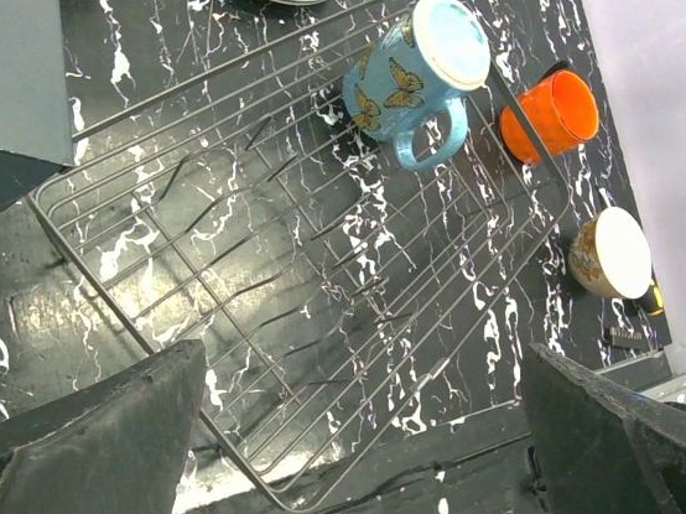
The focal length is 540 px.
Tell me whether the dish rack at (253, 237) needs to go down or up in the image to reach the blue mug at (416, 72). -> Up.
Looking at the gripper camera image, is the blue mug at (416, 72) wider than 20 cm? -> No.
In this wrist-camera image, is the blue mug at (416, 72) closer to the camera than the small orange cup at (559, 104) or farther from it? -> Closer.
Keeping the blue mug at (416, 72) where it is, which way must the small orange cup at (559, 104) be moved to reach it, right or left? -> Left.
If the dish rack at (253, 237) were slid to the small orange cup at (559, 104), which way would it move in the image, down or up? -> Up.
